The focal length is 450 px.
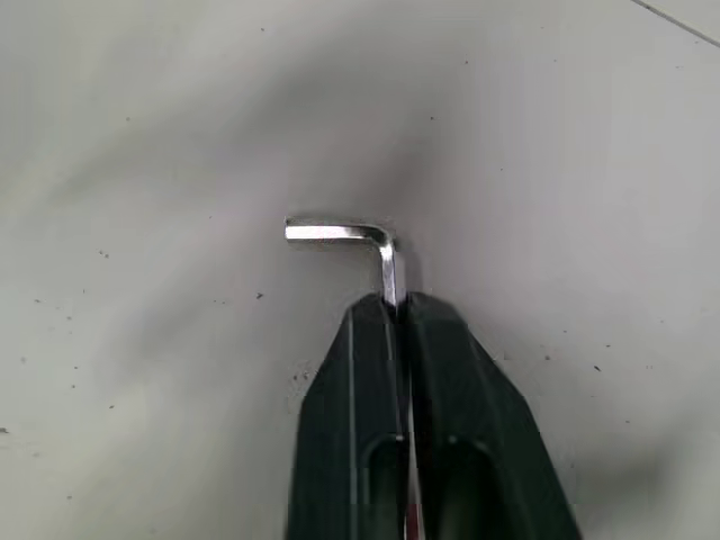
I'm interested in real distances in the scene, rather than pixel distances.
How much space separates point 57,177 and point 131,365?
5.1cm

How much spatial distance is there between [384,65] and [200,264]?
0.224ft

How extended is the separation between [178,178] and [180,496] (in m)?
0.072

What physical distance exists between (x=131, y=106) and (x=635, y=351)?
13.4cm

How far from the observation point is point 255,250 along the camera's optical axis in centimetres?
10.4

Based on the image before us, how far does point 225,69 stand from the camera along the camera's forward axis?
0.376 feet

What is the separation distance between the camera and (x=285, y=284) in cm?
10.0

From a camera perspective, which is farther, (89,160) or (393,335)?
(89,160)

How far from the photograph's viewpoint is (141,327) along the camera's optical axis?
0.100 meters

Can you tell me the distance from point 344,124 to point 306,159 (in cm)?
1.3

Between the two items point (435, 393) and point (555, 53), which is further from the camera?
point (555, 53)

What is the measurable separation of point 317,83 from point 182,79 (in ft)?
0.115

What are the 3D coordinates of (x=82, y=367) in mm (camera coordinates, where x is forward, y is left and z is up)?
(98, 60, -22)

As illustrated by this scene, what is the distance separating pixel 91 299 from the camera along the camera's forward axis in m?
0.102

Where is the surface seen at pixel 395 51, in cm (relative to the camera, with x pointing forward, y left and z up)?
(11.5, -1.1, 5.7)

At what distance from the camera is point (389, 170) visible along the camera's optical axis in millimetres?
109

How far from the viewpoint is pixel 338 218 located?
10.5 centimetres

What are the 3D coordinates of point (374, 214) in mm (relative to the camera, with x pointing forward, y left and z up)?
(105, -5, 13)

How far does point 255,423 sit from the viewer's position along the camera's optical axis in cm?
9.4

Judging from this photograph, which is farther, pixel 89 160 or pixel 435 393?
pixel 89 160

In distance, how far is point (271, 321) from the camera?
0.099 m
